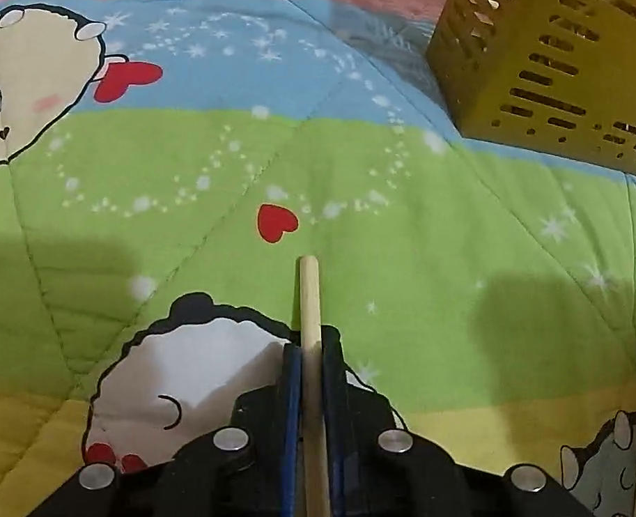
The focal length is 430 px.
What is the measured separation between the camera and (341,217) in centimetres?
15.1

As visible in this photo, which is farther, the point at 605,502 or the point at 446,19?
the point at 446,19

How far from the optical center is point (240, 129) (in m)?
0.163

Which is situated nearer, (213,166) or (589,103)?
(213,166)

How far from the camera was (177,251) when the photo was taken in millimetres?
133

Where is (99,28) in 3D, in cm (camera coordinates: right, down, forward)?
(-11.9, -12.5, 18.8)

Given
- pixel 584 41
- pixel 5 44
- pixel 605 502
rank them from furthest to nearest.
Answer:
1. pixel 5 44
2. pixel 584 41
3. pixel 605 502

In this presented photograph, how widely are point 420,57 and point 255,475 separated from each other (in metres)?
0.226

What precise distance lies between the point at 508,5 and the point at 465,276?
0.385 ft

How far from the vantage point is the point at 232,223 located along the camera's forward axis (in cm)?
14.2

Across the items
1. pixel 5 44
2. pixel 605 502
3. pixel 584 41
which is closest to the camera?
pixel 605 502

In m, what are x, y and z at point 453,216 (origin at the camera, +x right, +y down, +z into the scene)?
(0.053, -0.016, 0.162)

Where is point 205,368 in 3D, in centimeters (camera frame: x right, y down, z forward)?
(-3.2, 3.1, 11.6)

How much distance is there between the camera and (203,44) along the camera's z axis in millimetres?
189

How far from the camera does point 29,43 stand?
0.571 feet

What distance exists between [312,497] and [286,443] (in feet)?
0.131

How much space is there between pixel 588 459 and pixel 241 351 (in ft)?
0.416

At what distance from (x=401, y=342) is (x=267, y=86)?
0.122 meters

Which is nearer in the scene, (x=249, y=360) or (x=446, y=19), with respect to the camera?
(x=249, y=360)

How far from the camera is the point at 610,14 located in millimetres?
131

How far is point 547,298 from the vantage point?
0.151 meters

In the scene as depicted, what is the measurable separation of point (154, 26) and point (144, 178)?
0.111 meters

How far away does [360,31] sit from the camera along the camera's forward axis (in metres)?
0.219
